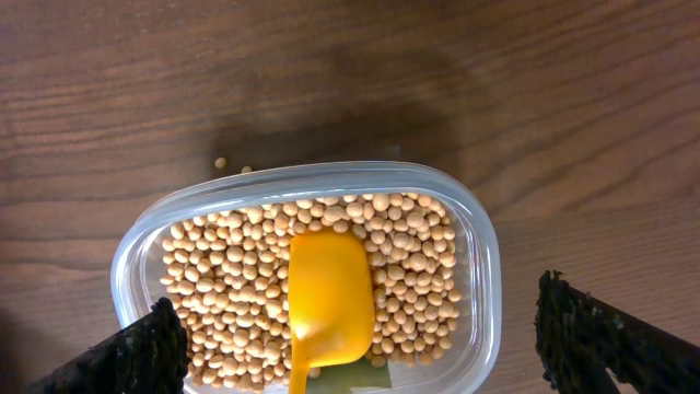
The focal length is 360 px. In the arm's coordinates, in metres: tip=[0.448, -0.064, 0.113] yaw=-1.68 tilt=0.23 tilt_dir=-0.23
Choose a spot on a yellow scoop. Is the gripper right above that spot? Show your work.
Yellow scoop: pixel (331, 304)
Where the gripper would land: (343, 244)
Error right in the picture ≈ -0.005 m
Error up in the picture ≈ -0.026 m
Picture right, in the arm's axes = (cos(yaw), sin(yaw)) = (cos(-1.68), sin(-1.68)) = (-0.109, -0.994)
Picture up, in the arm's axes = (-sin(yaw), cos(yaw)) = (0.994, -0.109)
Move = error right × picture right + error up × picture up = -0.005 × (-0.109, -0.994) + (-0.026) × (0.994, -0.109) = (-0.025, 0.008) m
Goal = tip + move = (0.448, -0.064) + (-0.025, 0.008) = (0.423, -0.056) m
Length of the move = √((-0.025)² + 0.008²) = 0.026 m
Lined up (within 0.02 m)? 0.026 ≥ 0.02, so no
